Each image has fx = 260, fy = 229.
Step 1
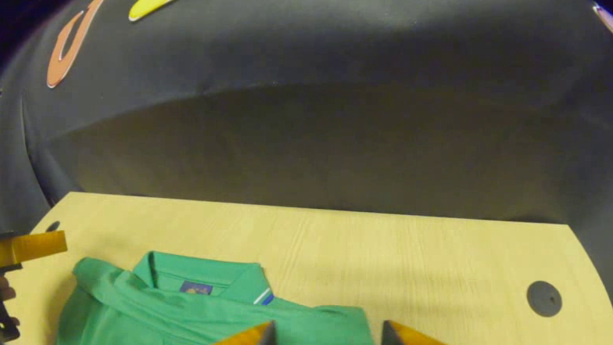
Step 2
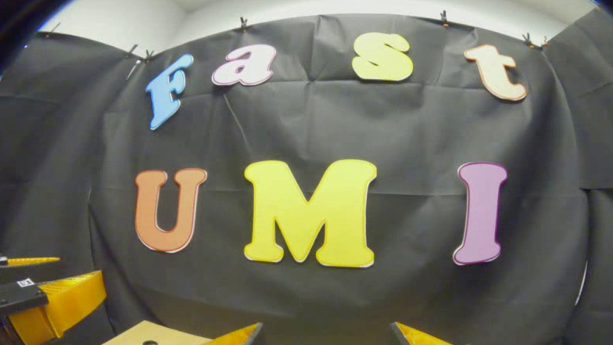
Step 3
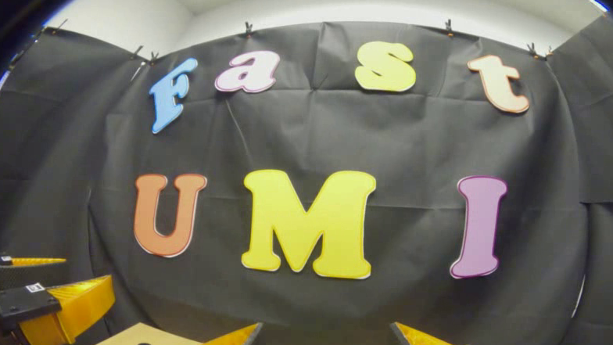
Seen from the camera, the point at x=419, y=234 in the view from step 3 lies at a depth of 574 millimeters.
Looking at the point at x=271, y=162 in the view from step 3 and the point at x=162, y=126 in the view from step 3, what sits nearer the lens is the point at x=271, y=162 in the view from step 3.
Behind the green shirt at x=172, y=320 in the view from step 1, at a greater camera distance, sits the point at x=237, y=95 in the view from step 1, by 72 millimeters.
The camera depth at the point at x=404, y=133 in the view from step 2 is 676 millimeters.
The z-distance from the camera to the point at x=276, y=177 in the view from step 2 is 684 millimeters.
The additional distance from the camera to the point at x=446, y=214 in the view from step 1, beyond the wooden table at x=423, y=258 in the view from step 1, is 53 millimeters.
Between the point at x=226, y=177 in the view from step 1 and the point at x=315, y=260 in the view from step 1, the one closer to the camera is the point at x=315, y=260 in the view from step 1.
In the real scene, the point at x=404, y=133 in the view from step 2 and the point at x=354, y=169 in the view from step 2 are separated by 196 millimeters, point to point.
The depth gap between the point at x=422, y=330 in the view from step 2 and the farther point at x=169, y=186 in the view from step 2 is 205 millimeters.
